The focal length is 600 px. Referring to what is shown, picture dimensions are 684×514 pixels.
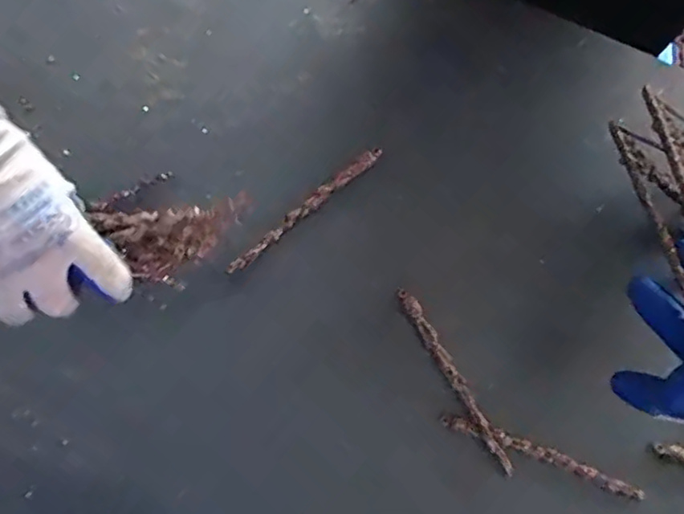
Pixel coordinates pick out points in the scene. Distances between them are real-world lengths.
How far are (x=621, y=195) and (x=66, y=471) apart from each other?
489 millimetres

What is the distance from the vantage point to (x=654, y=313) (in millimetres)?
328

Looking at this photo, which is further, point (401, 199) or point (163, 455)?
point (401, 199)

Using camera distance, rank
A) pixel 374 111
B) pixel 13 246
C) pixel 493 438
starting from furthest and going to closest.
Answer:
pixel 374 111, pixel 493 438, pixel 13 246

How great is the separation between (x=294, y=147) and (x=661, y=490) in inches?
15.56

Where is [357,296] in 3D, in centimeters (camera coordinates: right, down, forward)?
(1.3, 3.3, 50.9)

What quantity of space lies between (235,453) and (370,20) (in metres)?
0.376

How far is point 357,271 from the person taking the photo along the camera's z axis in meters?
0.515

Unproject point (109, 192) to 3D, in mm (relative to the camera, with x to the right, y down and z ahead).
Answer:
(-181, -50, 470)

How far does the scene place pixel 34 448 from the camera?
44.4cm

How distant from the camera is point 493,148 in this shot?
54.0 centimetres

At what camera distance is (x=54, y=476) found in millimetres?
442

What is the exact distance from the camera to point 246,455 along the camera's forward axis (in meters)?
0.462

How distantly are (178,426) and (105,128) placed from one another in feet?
0.804

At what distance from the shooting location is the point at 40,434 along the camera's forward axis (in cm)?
44.6

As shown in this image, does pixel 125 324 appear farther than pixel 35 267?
Yes

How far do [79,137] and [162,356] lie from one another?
0.621ft

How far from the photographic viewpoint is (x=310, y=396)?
482 millimetres

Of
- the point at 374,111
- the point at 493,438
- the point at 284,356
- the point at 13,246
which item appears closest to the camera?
the point at 13,246

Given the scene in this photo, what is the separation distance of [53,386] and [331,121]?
30.7 cm

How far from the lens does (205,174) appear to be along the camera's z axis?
19.06 inches

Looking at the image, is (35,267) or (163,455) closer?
(35,267)

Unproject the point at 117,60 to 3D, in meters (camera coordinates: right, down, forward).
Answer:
(-0.186, -0.163, 0.502)
